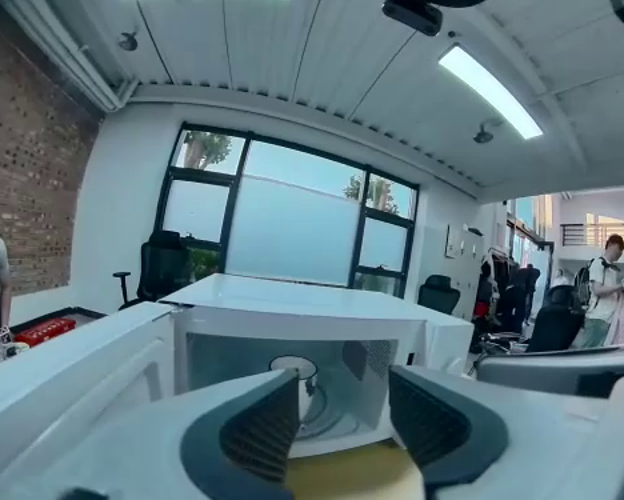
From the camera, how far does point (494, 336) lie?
3.476 ft

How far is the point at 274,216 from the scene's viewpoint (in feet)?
8.393

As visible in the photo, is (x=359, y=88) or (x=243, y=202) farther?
(x=243, y=202)

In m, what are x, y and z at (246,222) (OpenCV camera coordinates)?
(-0.819, -0.354, 2.488)

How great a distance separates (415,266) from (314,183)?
6.135 feet

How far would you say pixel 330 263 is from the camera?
267.7 centimetres

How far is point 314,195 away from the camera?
266.5cm

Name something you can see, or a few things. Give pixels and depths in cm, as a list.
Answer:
- cup (310, 371): 27.9 cm

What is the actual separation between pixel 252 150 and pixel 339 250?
5.759 feet

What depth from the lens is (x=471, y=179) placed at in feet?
9.113

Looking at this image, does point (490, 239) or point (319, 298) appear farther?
point (490, 239)

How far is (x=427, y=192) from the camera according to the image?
2755mm

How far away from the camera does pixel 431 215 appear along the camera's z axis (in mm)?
2716

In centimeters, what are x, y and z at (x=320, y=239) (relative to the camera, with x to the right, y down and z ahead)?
(11.3, -14.3, 266.3)

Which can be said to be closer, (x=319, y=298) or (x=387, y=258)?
(x=319, y=298)

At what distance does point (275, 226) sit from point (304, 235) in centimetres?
39.0

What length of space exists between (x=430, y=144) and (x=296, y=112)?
5.875 ft

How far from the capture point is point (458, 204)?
282.6cm
